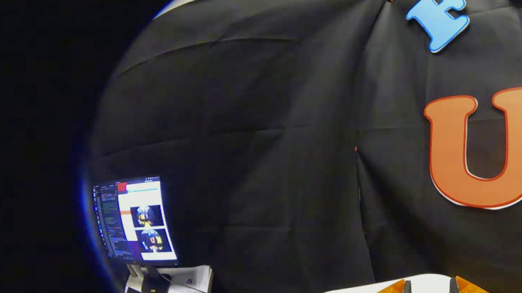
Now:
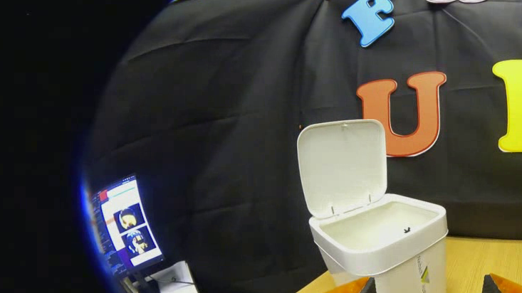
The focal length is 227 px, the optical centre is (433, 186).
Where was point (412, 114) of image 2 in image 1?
[497, 148]
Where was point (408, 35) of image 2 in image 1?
[490, 37]
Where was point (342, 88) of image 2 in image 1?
[408, 105]
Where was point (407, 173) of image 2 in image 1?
[483, 232]
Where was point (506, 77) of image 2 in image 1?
out of view
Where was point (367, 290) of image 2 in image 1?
on the gripper
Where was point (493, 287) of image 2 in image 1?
on the gripper
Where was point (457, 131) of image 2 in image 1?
out of view
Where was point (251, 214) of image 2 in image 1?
[286, 241]
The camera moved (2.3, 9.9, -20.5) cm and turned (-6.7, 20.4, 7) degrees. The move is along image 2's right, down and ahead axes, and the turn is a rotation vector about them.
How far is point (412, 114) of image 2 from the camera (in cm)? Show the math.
In image 1: (497, 148)
Lens distortion: too large to triangulate
Estimated depth ≈ 68.9 cm
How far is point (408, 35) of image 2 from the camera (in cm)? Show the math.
In image 1: (490, 37)
Lens distortion: too large to triangulate
Estimated depth ≈ 61.6 cm
